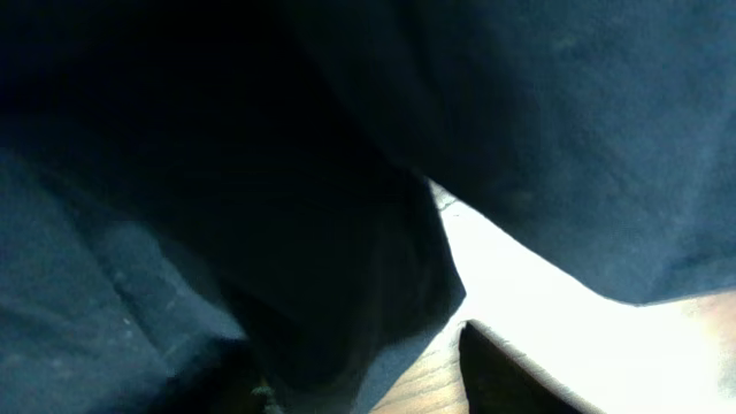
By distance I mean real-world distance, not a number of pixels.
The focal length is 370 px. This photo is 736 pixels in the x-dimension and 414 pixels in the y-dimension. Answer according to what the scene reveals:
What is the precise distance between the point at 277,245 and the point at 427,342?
6.4 centimetres

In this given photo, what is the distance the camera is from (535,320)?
12.9cm

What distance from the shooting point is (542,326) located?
0.130 metres

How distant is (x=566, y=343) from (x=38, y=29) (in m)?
0.175

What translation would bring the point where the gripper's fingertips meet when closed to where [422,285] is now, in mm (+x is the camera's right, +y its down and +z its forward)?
(16, -10, 16)

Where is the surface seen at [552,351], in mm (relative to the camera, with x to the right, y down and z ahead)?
(66, 52, 135)

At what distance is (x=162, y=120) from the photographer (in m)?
0.086

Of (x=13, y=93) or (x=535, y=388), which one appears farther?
(x=13, y=93)

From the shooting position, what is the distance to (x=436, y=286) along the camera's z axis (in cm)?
11.5

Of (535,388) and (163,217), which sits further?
(163,217)

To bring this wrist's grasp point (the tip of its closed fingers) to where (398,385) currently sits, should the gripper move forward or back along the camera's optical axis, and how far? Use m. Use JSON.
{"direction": "forward", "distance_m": 0.043}

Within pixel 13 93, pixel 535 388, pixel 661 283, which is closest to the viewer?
pixel 535 388

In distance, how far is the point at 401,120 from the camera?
0.285 feet

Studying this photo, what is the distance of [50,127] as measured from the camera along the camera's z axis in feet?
0.281

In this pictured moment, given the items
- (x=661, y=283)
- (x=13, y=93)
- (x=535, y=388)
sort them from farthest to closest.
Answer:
(x=661, y=283), (x=13, y=93), (x=535, y=388)

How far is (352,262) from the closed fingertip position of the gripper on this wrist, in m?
0.020

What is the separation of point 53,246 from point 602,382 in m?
0.189

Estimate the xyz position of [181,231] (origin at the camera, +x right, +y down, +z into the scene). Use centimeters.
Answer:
(-4.9, 0.6, 9.6)

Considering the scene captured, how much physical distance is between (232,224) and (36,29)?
2.28 inches

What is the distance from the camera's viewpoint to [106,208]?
0.313 feet

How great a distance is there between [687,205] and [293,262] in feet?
0.333

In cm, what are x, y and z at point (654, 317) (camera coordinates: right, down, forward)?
(9.9, 3.8, 12.9)

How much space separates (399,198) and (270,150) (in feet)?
0.116

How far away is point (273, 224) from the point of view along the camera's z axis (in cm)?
9.5

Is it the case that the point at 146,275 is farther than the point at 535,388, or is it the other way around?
the point at 146,275

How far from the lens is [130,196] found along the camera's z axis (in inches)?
3.67

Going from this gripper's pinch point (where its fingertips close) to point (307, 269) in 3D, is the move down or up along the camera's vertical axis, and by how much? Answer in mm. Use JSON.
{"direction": "up", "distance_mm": 18}
